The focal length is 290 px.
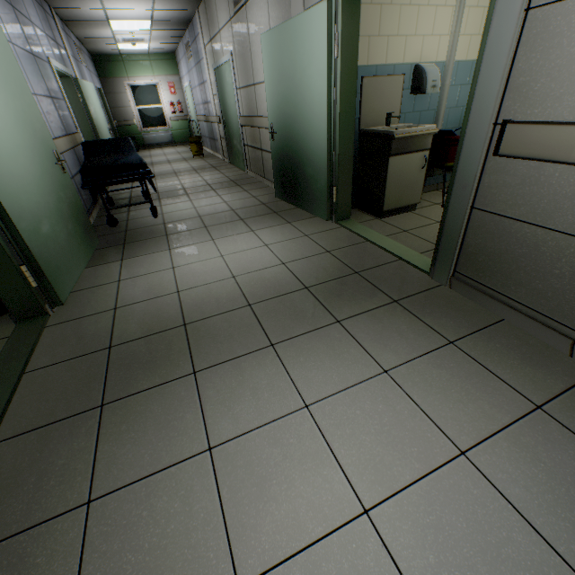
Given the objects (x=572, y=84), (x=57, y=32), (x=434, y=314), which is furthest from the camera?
(x=57, y=32)

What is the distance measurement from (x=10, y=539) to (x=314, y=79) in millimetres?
3886

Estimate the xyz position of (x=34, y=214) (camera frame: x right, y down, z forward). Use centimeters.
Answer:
(-202, -58, 230)

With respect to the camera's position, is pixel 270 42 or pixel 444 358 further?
pixel 270 42

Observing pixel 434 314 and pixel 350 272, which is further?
pixel 350 272

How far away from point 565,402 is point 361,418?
3.26 ft

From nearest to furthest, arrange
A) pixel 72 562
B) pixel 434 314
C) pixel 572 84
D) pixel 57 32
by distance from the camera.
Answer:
pixel 72 562 → pixel 572 84 → pixel 434 314 → pixel 57 32

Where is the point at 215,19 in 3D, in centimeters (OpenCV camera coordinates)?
(-146, -542, 581)

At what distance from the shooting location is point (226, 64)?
5867 millimetres

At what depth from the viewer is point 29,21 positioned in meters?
4.18

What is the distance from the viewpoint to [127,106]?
1175cm

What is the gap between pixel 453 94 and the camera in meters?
3.82

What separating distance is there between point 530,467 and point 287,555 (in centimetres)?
103

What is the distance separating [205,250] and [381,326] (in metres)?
2.12

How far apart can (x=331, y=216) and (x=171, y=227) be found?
2.15 meters

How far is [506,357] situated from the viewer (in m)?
1.66

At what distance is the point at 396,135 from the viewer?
3.04m

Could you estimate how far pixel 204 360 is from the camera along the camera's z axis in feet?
5.92

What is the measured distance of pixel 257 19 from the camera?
410 cm

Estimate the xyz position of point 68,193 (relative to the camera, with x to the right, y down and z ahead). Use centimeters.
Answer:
(-229, -98, 301)

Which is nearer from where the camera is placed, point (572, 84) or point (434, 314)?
point (572, 84)

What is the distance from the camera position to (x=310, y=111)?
127 inches

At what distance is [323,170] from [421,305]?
2014mm
